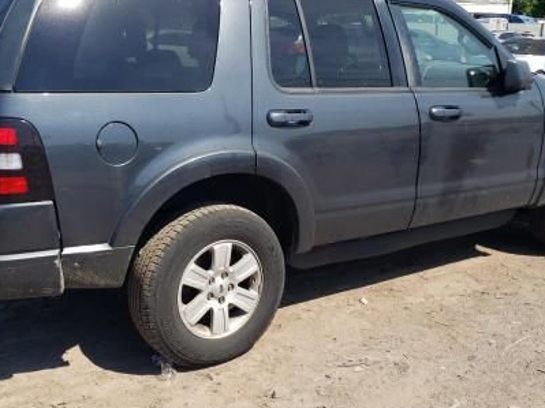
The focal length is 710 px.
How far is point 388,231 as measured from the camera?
4.14m

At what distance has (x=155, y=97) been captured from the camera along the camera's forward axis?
3.11m

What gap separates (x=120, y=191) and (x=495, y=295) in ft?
8.72

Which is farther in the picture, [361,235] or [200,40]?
[361,235]

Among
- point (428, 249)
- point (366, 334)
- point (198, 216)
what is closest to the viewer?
point (198, 216)

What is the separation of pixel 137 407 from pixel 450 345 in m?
1.71

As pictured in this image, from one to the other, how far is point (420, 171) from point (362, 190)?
440mm

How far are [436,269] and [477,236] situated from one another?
974mm

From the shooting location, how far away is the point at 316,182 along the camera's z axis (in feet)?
12.1

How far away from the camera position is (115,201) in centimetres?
304

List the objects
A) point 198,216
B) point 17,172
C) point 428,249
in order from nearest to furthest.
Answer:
1. point 17,172
2. point 198,216
3. point 428,249

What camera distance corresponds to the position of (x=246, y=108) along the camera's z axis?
338cm

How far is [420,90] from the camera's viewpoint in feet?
13.5

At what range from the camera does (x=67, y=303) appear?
4.21 metres

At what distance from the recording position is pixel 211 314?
3.47 metres

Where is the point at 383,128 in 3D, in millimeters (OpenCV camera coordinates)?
(608, -414, 3885)

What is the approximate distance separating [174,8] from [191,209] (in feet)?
3.13

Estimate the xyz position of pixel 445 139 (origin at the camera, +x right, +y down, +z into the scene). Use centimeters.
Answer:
(103, -38, 420)

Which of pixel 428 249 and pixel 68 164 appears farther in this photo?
pixel 428 249

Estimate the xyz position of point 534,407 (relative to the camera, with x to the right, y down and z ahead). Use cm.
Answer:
(118, 91, 327)

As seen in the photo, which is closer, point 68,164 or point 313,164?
point 68,164

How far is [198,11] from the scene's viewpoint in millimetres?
3332

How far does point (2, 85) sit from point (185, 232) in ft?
3.36
